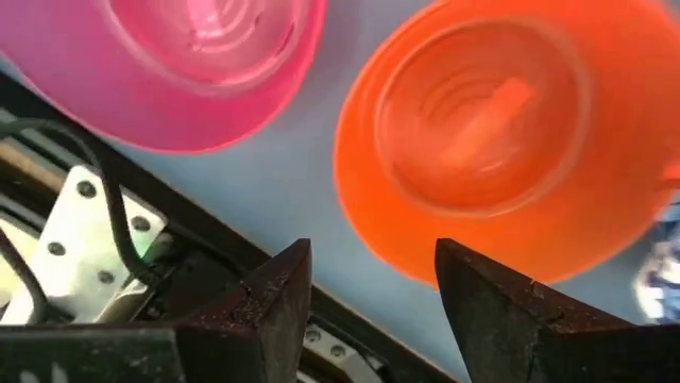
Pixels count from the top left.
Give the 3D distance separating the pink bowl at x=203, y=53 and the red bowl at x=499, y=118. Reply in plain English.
The pink bowl at x=203, y=53 and the red bowl at x=499, y=118 sit about 133 millimetres from each other.

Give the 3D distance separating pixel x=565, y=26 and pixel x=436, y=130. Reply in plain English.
Pixel x=565, y=26 and pixel x=436, y=130 sit about 61 millimetres from each other.

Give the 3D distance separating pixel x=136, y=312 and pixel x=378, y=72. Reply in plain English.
Pixel x=136, y=312 and pixel x=378, y=72 sit about 153 millimetres from each other.

